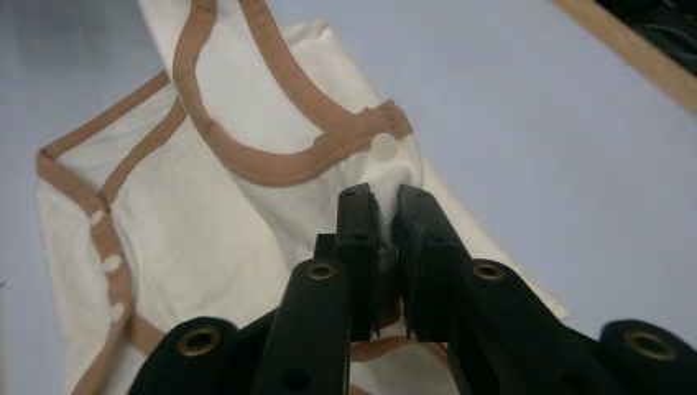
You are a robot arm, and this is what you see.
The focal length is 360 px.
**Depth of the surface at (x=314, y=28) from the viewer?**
12.0 inches

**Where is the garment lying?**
The garment is lying on the pale, flat surface.

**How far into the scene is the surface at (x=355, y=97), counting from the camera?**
10.6 inches

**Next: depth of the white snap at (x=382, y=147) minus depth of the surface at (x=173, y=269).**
-3.3 inches

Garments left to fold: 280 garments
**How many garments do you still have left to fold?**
I have 280 garments left to fold.

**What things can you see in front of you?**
A cream garment with brown trim and snaps, a pale tabletop, and black gripper jaws.

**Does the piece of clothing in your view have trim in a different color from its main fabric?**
Yes, its edges have a trim that contrasts with the main fabric.

